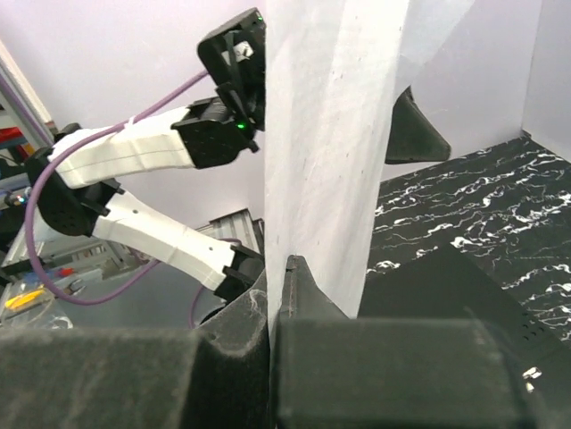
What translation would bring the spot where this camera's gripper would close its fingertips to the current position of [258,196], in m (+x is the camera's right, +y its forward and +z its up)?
(-0.064, 0.781, 0.062)

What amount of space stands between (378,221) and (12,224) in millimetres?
1106

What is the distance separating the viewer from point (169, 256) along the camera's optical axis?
1.878ft

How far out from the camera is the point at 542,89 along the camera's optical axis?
86.9 centimetres

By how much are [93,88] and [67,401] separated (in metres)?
0.792

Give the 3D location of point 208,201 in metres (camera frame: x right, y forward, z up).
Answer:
(-0.177, 0.904, 0.029)

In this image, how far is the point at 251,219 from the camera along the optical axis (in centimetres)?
93.4

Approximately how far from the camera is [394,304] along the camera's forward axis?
2.118 ft

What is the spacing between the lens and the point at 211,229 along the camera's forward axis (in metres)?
0.929

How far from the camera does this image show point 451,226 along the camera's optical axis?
2.487 ft

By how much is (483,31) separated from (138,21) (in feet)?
2.269

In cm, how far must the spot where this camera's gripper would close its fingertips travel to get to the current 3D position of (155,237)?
44.3

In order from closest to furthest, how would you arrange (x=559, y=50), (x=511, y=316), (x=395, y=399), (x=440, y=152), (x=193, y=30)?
(x=395, y=399) → (x=440, y=152) → (x=511, y=316) → (x=193, y=30) → (x=559, y=50)

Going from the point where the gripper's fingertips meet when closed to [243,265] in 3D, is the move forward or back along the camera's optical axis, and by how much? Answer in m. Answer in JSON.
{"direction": "forward", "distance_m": 0.443}

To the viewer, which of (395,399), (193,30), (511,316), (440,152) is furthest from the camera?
(193,30)

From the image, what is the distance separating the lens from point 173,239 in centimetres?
56.5

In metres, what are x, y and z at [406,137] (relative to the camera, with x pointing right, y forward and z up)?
(0.111, 0.349, 0.070)

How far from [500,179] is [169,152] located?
72.5cm

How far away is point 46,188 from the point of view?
0.488 m

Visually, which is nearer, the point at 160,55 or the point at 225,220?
the point at 160,55

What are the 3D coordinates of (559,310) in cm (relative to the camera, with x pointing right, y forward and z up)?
(42.3, 56.7, -14.8)

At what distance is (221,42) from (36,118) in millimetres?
488

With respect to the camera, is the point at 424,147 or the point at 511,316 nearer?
the point at 424,147

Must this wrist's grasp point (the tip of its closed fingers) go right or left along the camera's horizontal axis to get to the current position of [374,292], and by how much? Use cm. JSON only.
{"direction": "right", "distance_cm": 15.6}

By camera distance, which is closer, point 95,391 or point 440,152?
point 95,391

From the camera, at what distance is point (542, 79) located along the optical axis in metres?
0.865

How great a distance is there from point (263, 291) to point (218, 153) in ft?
1.123
